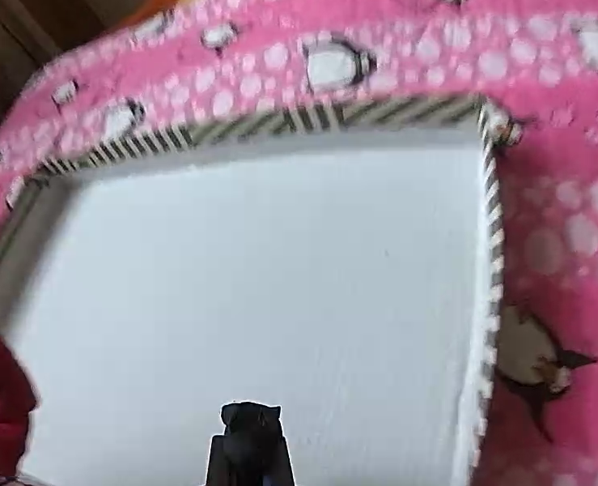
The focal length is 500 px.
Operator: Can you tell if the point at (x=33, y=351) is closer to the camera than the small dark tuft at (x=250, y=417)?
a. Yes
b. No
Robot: b. No
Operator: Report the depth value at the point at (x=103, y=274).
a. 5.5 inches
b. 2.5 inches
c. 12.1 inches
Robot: c. 12.1 inches
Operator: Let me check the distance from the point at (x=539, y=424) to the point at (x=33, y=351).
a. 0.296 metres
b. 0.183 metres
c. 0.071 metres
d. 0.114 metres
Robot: a. 0.296 metres
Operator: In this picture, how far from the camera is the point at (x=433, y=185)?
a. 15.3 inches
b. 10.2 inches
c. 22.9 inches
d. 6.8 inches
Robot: b. 10.2 inches
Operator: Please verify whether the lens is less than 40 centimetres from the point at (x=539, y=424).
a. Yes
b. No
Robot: a. Yes
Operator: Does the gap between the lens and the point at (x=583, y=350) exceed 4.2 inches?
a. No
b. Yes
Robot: b. Yes
